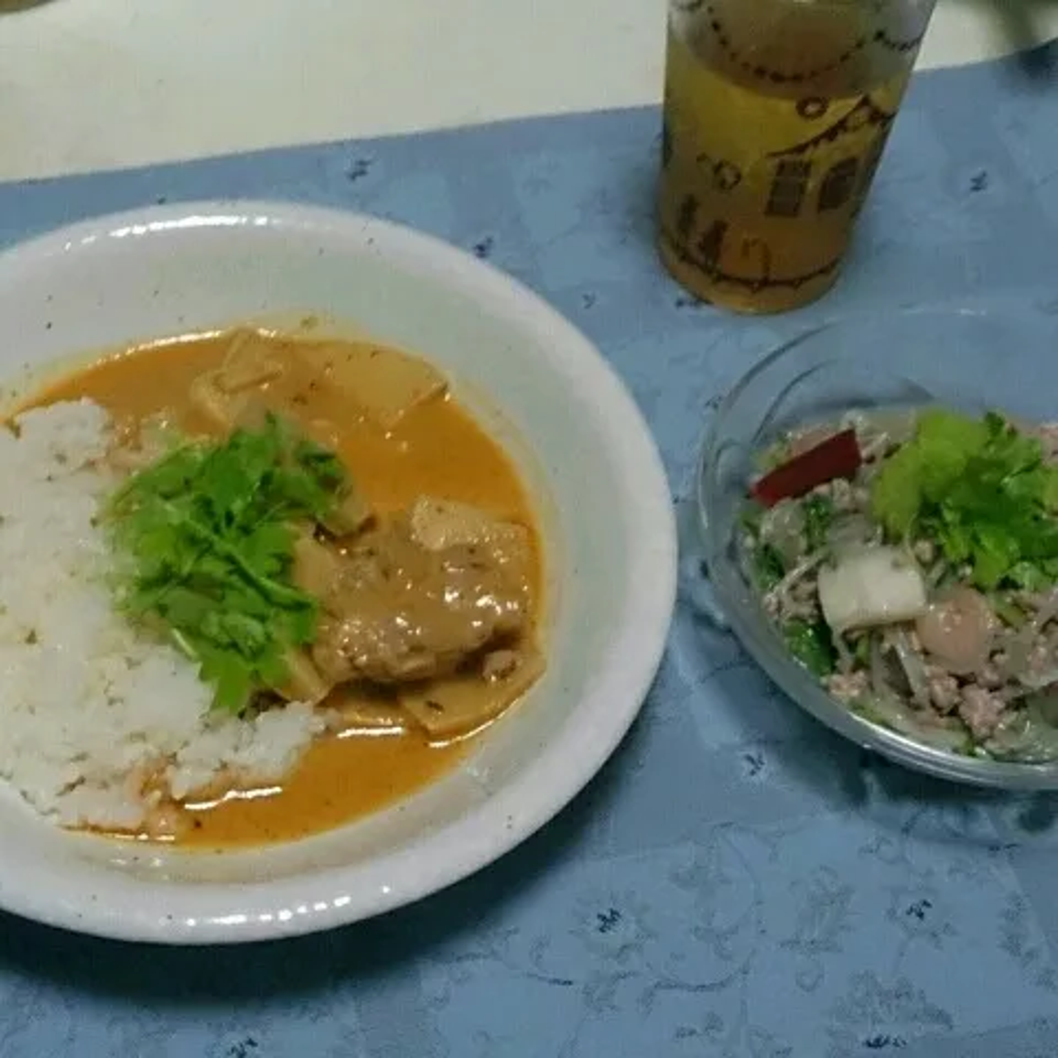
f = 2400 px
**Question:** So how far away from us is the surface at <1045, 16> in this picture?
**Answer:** 96.2 cm.

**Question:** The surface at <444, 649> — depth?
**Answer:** 70.8 cm.

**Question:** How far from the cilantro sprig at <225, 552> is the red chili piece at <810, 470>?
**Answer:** 18.9 cm.

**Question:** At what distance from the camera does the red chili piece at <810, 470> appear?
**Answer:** 76.8 cm.

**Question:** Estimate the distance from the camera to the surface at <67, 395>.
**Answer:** 79.0 cm.

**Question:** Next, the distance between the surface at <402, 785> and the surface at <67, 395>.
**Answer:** 18.4 cm.

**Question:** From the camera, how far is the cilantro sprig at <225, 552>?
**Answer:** 72.0 cm.

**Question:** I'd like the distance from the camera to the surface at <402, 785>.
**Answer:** 71.0 cm.

